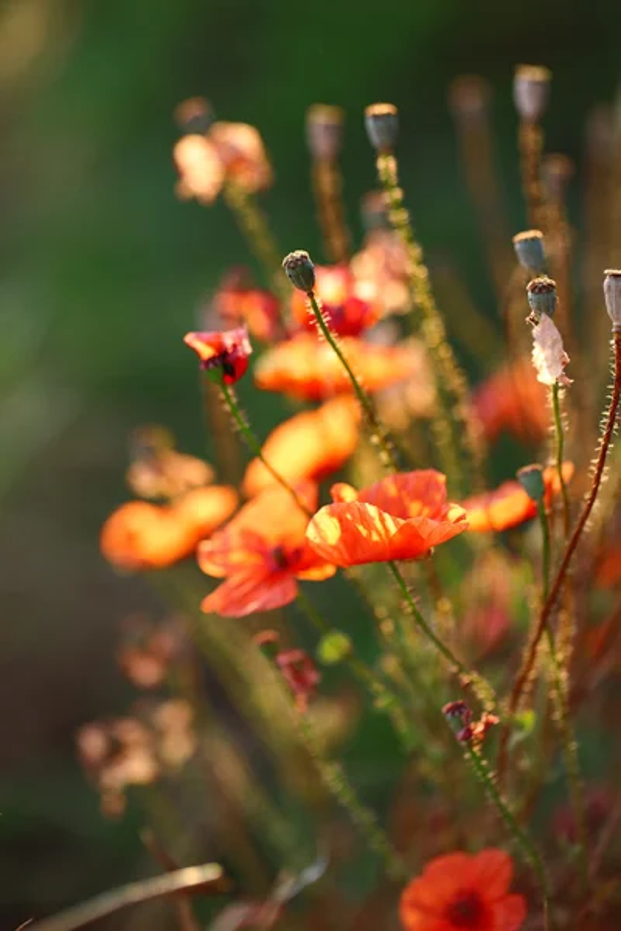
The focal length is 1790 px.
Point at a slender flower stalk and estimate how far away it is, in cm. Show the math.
Pixel: (437, 340)
Endpoints: (384, 151), (474, 483)
Size in pixels = sqrt((474 - 384)**2 + (483 - 151)**2) = 344 px
Physical size ~ 11.0 cm
Distance = focal length * physical size / size in pixels = 1790 * 11.0 / 344 = 57.2 cm
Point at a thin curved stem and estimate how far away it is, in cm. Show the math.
Pixel: (357, 391)
Endpoints: (308, 292), (396, 470)
Size in pixels = sqrt((396 - 308)**2 + (470 - 292)**2) = 199 px
Physical size ~ 5.8 cm
Distance = focal length * physical size / size in pixels = 1790 * 5.8 / 199 = 52.2 cm
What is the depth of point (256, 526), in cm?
57.5
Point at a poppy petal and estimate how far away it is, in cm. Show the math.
Pixel: (250, 595)
Endpoints: (201, 605), (297, 585)
Size in pixels = sqrt((297 - 201)**2 + (605 - 585)**2) = 98 px
Physical size ~ 2.9 cm
Distance = focal length * physical size / size in pixels = 1790 * 2.9 / 98 = 53.0 cm
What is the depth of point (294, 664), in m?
0.562
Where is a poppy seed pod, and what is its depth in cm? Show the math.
Pixel: (531, 92)
Endpoints: (530, 121), (531, 65)
Size in pixels = sqrt((531 - 530)**2 + (121 - 65)**2) = 56 px
Physical size ~ 1.8 cm
Distance = focal length * physical size / size in pixels = 1790 * 1.8 / 56 = 57.5 cm
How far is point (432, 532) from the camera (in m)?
0.482
